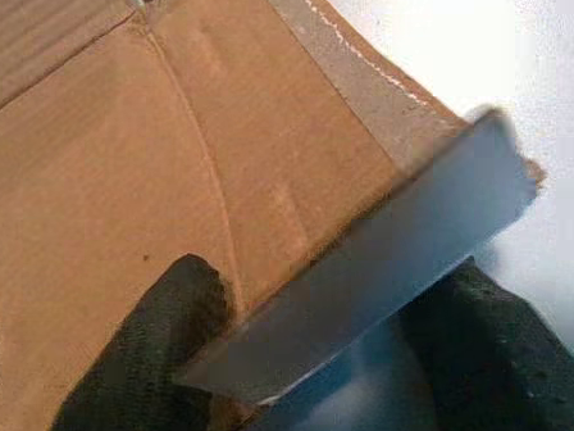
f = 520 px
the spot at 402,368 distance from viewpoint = 9.2cm
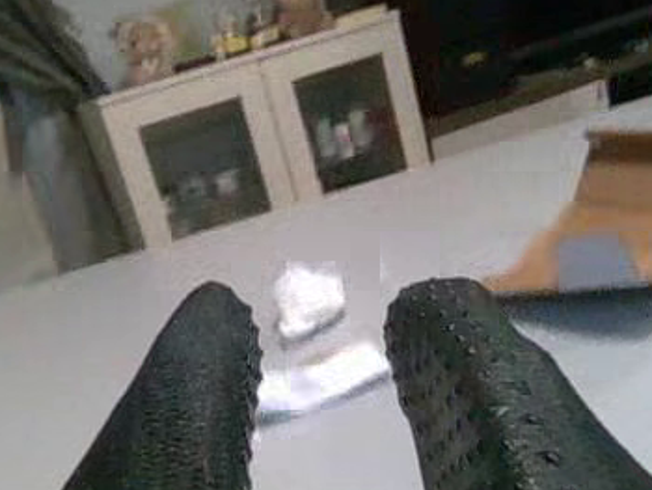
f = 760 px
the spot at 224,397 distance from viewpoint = 7.5cm
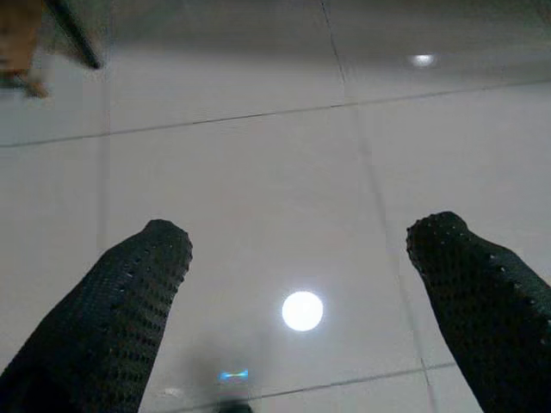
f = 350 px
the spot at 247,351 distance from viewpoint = 60.6cm
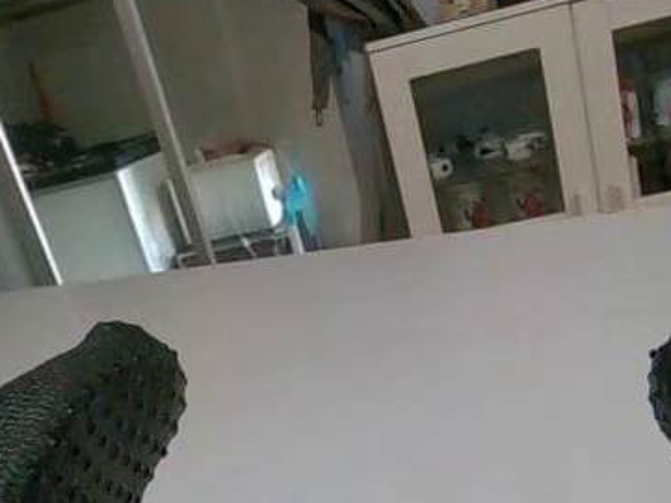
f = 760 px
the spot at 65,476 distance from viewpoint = 7.3cm
